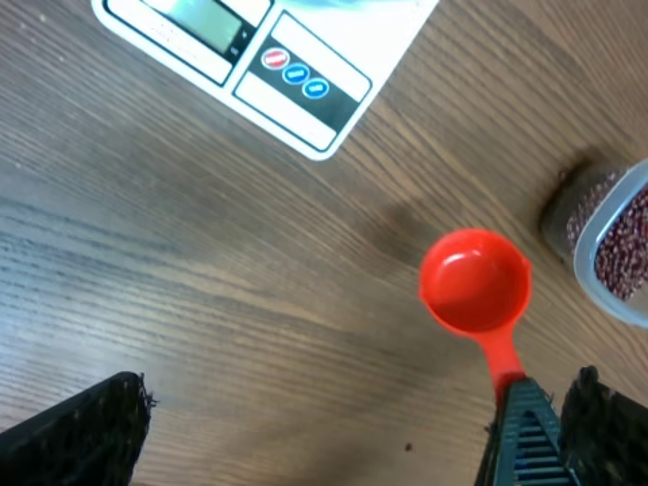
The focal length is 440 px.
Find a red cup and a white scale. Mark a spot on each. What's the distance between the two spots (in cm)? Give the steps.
Red cup: pixel (475, 269), depth ≈ 27.1 cm
White scale: pixel (293, 60), depth ≈ 25.4 cm
Offset in the image plane ≈ 16.4 cm
Depth offset = 27.1 − 25.4 = 1.7 cm
Total distance = √(offset in the image plane² + depth offset²) = √(16.4² + 1.7²) = 16.5 cm
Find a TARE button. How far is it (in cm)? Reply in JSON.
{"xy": [316, 87], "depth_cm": 26.4}
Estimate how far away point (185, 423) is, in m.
0.347
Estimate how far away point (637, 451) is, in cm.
7.4
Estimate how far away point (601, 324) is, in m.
0.487
